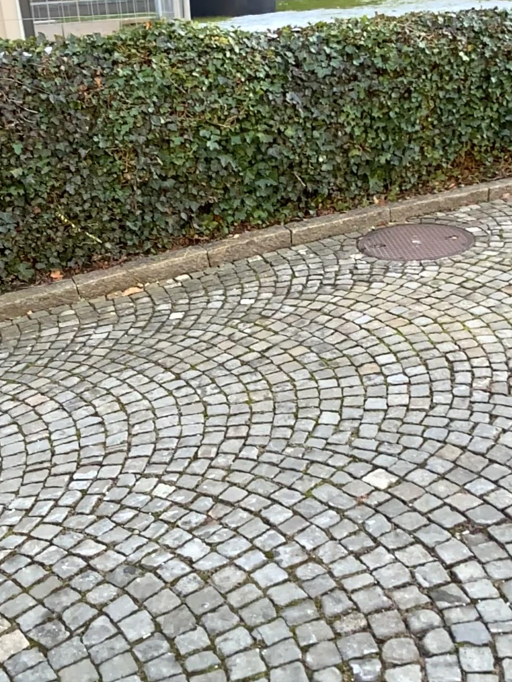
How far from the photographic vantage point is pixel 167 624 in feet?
8.24

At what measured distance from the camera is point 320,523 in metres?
2.88

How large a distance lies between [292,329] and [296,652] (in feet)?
7.36

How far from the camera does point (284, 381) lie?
3.86 meters

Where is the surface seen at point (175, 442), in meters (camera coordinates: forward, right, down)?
(3.49, -0.32, 0.41)

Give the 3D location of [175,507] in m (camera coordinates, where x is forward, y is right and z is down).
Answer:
(3.08, -0.29, 0.59)

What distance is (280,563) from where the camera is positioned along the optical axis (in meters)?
2.71

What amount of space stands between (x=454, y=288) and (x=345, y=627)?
103 inches

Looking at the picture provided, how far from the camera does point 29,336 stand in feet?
15.5

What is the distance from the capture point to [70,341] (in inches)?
182

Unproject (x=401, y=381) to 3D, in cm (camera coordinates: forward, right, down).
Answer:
(373, 64, 18)

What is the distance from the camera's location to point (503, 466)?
3050 millimetres

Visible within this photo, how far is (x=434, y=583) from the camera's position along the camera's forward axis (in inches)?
99.2

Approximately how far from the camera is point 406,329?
422cm
